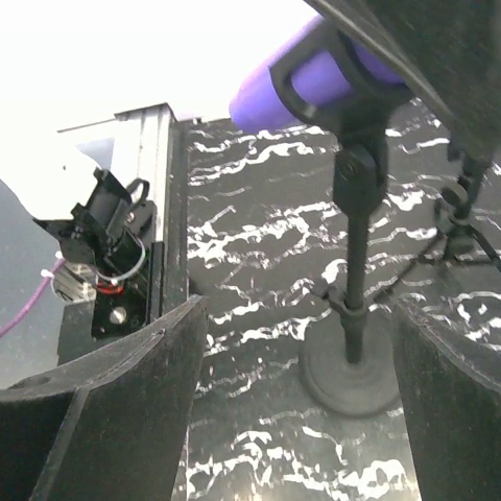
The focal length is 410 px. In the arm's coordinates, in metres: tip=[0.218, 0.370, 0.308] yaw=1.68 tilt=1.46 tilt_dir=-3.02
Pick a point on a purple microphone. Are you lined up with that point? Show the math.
Purple microphone: pixel (257, 110)
Where the gripper would land if it went straight down: (339, 445)
Gap right in the picture ≈ -0.014 m
Gap up in the picture ≈ 0.081 m
Picture right, in the arm's axes = (cos(yaw), sin(yaw)) = (cos(1.68), sin(1.68)) = (-0.109, 0.994)
Picture up, in the arm's axes = (-sin(yaw), cos(yaw)) = (-0.994, -0.109)
Move = gap right · picture right + gap up · picture up = -0.014 · (-0.109, 0.994) + 0.081 · (-0.994, -0.109) = (-0.079, -0.023) m
Target = tip + move = (0.218, 0.370) + (-0.079, -0.023) = (0.139, 0.347) m
Length of the move = √((-0.079)² + (-0.023)²) = 0.082 m
Lined up (within 0.02 m)? 0.082 ≥ 0.02, so no
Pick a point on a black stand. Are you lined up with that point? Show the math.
Black stand: pixel (348, 360)
Where the gripper would land if it went straight down: (339, 445)
Gap right in the picture ≈ 0.014 m
Gap up in the picture ≈ 0.080 m
Picture right, in the arm's axes = (cos(yaw), sin(yaw)) = (cos(1.68), sin(1.68)) = (-0.109, 0.994)
Picture up, in the arm's axes = (-sin(yaw), cos(yaw)) = (-0.994, -0.109)
Move = gap right · picture right + gap up · picture up = 0.014 · (-0.109, 0.994) + 0.080 · (-0.994, -0.109) = (-0.081, 0.005) m
Target = tip + move = (0.218, 0.370) + (-0.081, 0.005) = (0.137, 0.375) m
Length of the move = √((-0.081)² + 0.005²) = 0.081 m
Lined up (within 0.02 m)? 0.081 ≥ 0.02, so no
